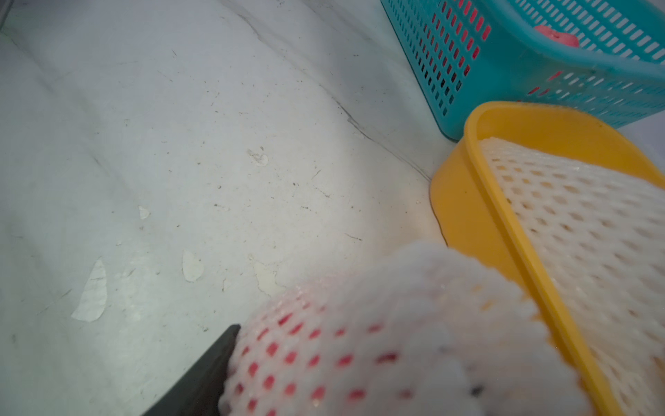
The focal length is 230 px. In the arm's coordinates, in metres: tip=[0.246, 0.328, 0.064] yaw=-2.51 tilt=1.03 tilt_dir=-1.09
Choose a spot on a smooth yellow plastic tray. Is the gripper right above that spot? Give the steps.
Smooth yellow plastic tray: at (481, 228)
Going straight down, the gripper lands at: (309, 341)
Gap right in the image ≈ 0.091 m
Gap up in the image ≈ 0.053 m
Image right, in the arm's axes = (cos(yaw), sin(yaw)) = (cos(-2.51), sin(-2.51)) = (-0.807, -0.590)
Image up, in the arm's axes = (-sin(yaw), cos(yaw)) = (0.590, -0.807)
Move = gap right · image right + gap up · image up = 0.091 · (-0.807, -0.590) + 0.053 · (0.590, -0.807) = (-0.042, -0.096) m
Target = tip + move = (0.246, 0.328) + (-0.042, -0.096) = (0.204, 0.232) m
Length of the move = √((-0.042)² + (-0.096)²) = 0.105 m
Lined up (within 0.02 m)? 0.105 ≥ 0.02, so no
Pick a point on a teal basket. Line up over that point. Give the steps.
Teal basket: at (476, 51)
Going straight down, the gripper lands at: (309, 341)
Gap right in the image ≈ 0.106 m
Gap up in the image ≈ 0.179 m
Image right, in the arm's axes = (cos(yaw), sin(yaw)) = (cos(-2.51), sin(-2.51)) = (-0.807, -0.590)
Image up, in the arm's axes = (-sin(yaw), cos(yaw)) = (0.590, -0.807)
Move = gap right · image right + gap up · image up = 0.106 · (-0.807, -0.590) + 0.179 · (0.590, -0.807) = (0.020, -0.207) m
Target = tip + move = (0.246, 0.328) + (0.020, -0.207) = (0.266, 0.121) m
Length of the move = √(0.020² + (-0.207)²) = 0.208 m
Already lined up (within 0.02 m)? 0.208 ≥ 0.02, so no
